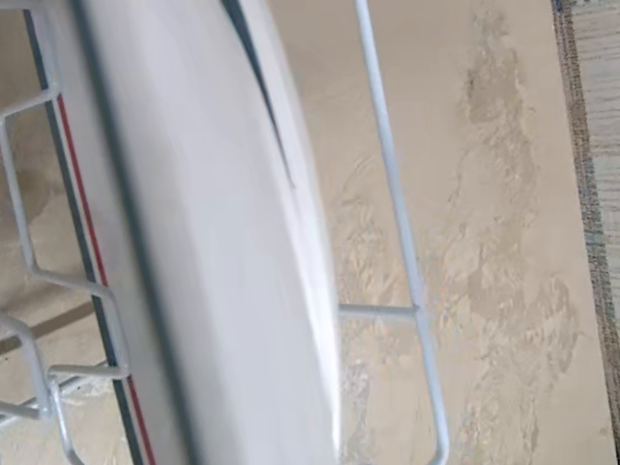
Question: point x=18, y=301 or point x=451, y=364 nearer to camera
Use a full sentence.
Answer: Looking at point x=18, y=301 and point x=451, y=364, the camera sits closer to point x=18, y=301.

Question: Quick one: depth of point x=583, y=368? Use a full sentence.
Answer: The camera sees point x=583, y=368 at a depth of 23.4 inches.

Question: What's the camera depth reading for point x=463, y=434? Use a full sentence.
Answer: Along the camera's viewing axis, point x=463, y=434 is 18.5 inches out.

Question: I want to know how far point x=612, y=266 is from the camera. Use a full sentence.
Answer: Point x=612, y=266 is at a depth of 25.5 inches.

Question: Checking: how far is point x=491, y=154 from my camera right now? Use a full sentence.
Answer: The range from the camera to point x=491, y=154 is 18.9 inches.

